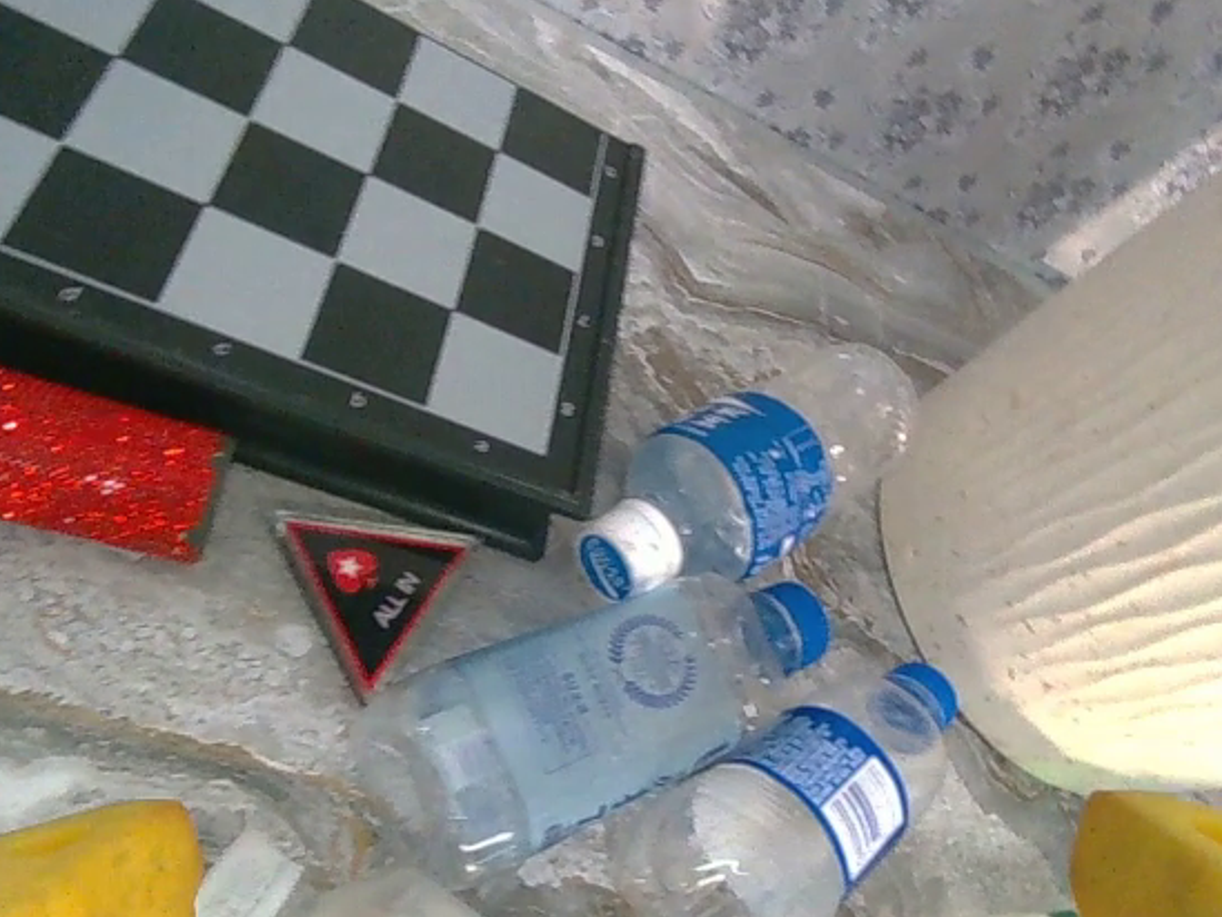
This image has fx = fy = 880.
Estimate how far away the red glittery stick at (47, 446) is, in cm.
22.9
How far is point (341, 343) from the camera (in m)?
0.264
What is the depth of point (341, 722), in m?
0.262
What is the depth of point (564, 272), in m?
0.319
